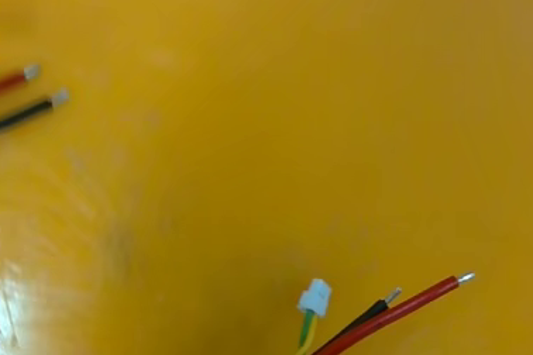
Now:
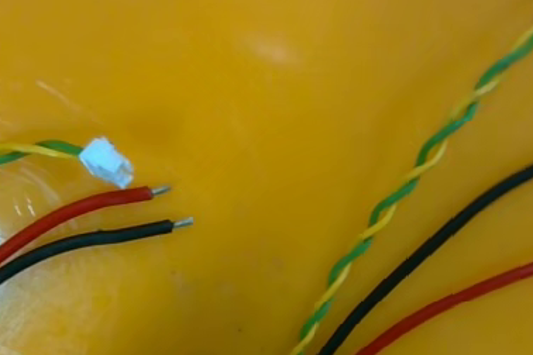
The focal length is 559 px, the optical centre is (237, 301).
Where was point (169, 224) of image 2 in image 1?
[49, 102]
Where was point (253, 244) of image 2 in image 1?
[131, 107]
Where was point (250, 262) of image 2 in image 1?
[134, 125]
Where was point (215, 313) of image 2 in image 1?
[115, 182]
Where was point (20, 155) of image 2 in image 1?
out of view
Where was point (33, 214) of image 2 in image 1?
out of view
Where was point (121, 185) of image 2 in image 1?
out of view
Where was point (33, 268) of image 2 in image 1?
out of view
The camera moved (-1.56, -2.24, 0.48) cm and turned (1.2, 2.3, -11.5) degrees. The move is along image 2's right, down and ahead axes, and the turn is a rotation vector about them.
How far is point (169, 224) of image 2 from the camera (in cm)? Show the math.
Match in image 1: (49, 102)
Lens distortion: small
Without the rotation = (49, 102) rotated by (-1.2, -2.3, 11.5) degrees = (68, 77)
Shift in y = 77 − 224 = -147 px
Pixels from centre = 77 − 301 = -224 px
Depth = (focal length × move down − pixels from centre × move ahead) / shift = (559 × (-2.24) − (-224) × 0.48) / (-147) = (-1252.16 − (-107.52)) / (-147) = -1144.64 / (-147) = 7.8 cm
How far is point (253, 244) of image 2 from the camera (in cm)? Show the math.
Match in image 1: (131, 107)
Lens distortion: small
Without the rotation = (131, 107) rotated by (-1.2, -2.3, 11.5) degrees = (148, 99)
Shift in y = 99 − 244 = -145 px
Pixels from centre = 99 − 301 = -202 px
Depth = (focal length × move down − pixels from centre × move ahead) / shift = (559 × (-2.24) − (-202) × 0.48) / (-145) = (-1252.16 − (-96.96)) / (-145) = -1155.2 / (-145) = 8.0 cm
